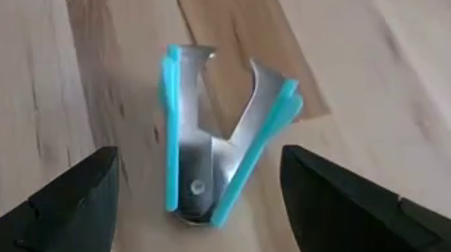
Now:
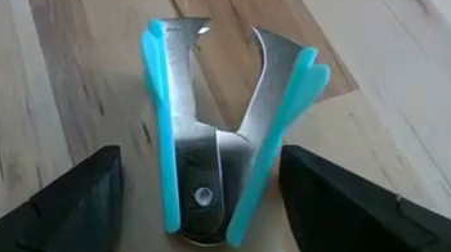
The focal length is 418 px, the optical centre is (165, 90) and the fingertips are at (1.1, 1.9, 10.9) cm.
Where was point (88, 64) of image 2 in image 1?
[113, 70]
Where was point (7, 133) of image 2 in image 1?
[45, 121]
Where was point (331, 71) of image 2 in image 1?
[305, 102]
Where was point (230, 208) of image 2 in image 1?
[216, 198]
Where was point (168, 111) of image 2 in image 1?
[176, 119]
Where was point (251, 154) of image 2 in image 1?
[237, 159]
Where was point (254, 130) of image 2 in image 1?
[241, 141]
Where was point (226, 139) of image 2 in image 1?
[219, 145]
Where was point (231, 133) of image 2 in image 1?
[223, 141]
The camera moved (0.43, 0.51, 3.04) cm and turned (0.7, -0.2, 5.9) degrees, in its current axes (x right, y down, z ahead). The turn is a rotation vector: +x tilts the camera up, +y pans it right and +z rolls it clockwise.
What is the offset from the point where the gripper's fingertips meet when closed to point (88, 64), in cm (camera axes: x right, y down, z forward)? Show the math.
Same point in image 1: (113, 70)
Lens distortion: small
With the camera's turn undone = (113, 70) rotated by (-0.7, 0.2, -5.9) degrees = (113, 80)
Shift in x = 113 - 88 = 25 px
Pixels from centre = 113 - 165 = -52 px
Depth = (focal length * move right - pixels from centre * move ahead) / shift = (418 * 0.43 - (-52) * 3.04) / 25 = (179.74 - (-158.08)) / 25 = 337.82 / 25 = 13.5 cm
Right of the camera = (x - centre x) * depth / focal length = (88 - 165) * 13.5 / 418 = -2.5 cm
Down from the camera = (y - centre y) * depth / focal length = (64 - 90) * 13.5 / 418 = -0.8 cm
From the fingertips = (right, down, depth) - fingertips = (-2.5, -0.8, 13.5) - (1.1, 1.9, 10.9) = (-3.6, -2.7, 2.6) cm
Between the fingers? no
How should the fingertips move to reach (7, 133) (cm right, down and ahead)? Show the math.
Same point in image 1: (45, 121)
Lens distortion: small
With the camera's turn undone = (45, 121) rotated by (-0.7, 0.2, -5.9) degrees = (51, 138)
Shift in x = 51 - 7 = 44 px
Pixels from centre = 51 - 165 = -114 px
Depth = (focal length * move right - pixels from centre * move ahead) / shift = (418 * 0.43 - (-114) * 3.04) / 44 = (179.74 - (-346.56)) / 44 = 526.3 / 44 = 12.0 cm
Right of the camera = (x - centre x) * depth / focal length = (7 - 165) * 12.0 / 418 = -4.5 cm
Down from the camera = (y - centre y) * depth / focal length = (133 - 90) * 12.0 / 418 = 1.2 cm
From the fingertips = (right, down, depth) - fingertips = (-4.5, 1.2, 12.0) - (1.1, 1.9, 10.9) = (-5.6, -0.7, 1.1) cm
Between the fingers? no
